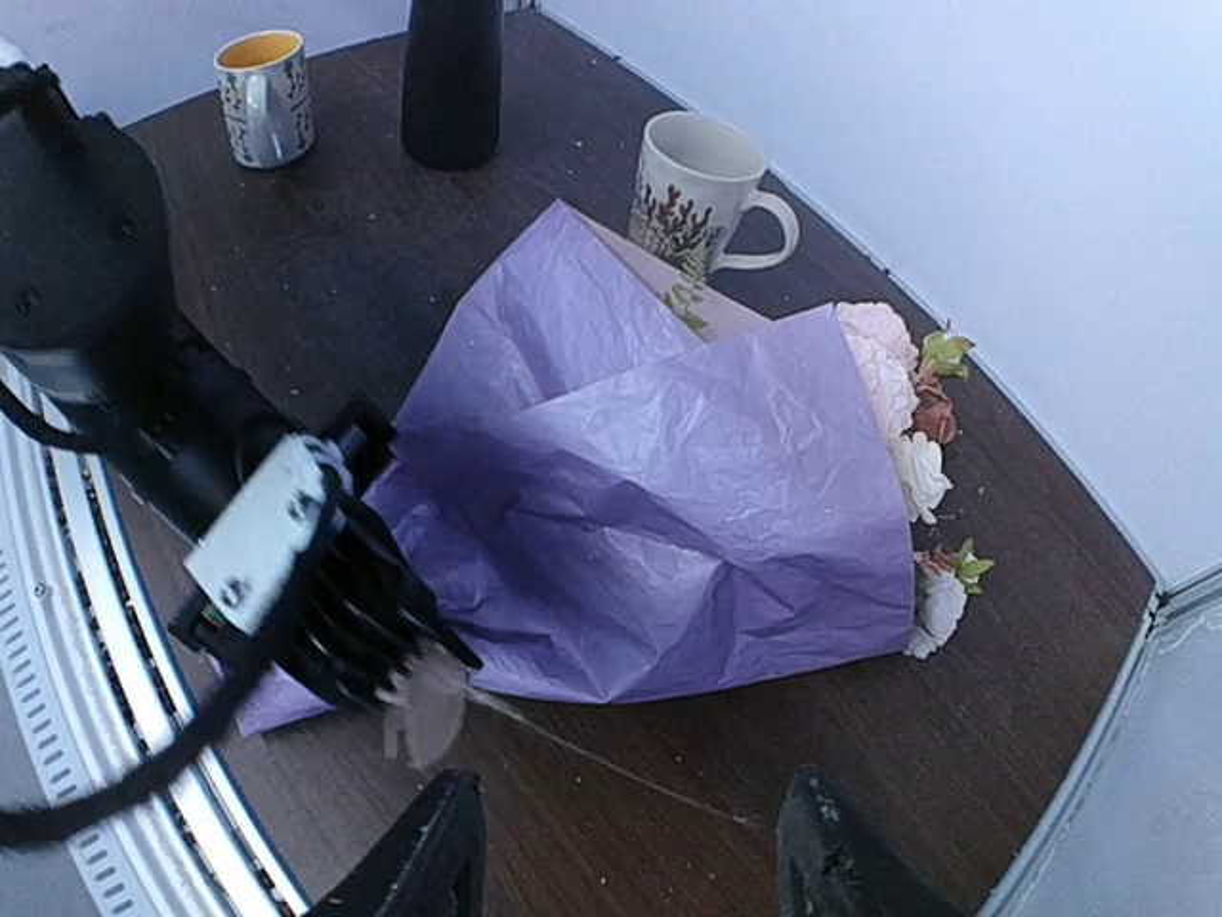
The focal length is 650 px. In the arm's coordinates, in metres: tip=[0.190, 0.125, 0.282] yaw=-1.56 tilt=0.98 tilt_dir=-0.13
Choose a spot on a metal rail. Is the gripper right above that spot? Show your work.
Metal rail: at (90, 677)
Going straight down, the gripper lands at: (529, 809)
Offset right in the image ≈ -0.285 m
Offset up in the image ≈ 0.037 m
Image right, in the arm's axes = (cos(yaw), sin(yaw)) = (cos(-1.56), sin(-1.56)) = (0.011, -1.000)
Image up, in the arm's axes = (-sin(yaw), cos(yaw)) = (1.000, 0.011)
Move = offset right × image right + offset up × image up = -0.285 × (0.011, -1.000) + 0.037 × (1.000, 0.011) = (0.034, 0.285) m
New position = tip + move = (0.190, 0.125) + (0.034, 0.285) = (0.224, 0.410) m
Distance to move = √(0.034² + 0.285²) = 0.287 m
Lined up (within 0.02 m)? 0.287 ≥ 0.02, so no
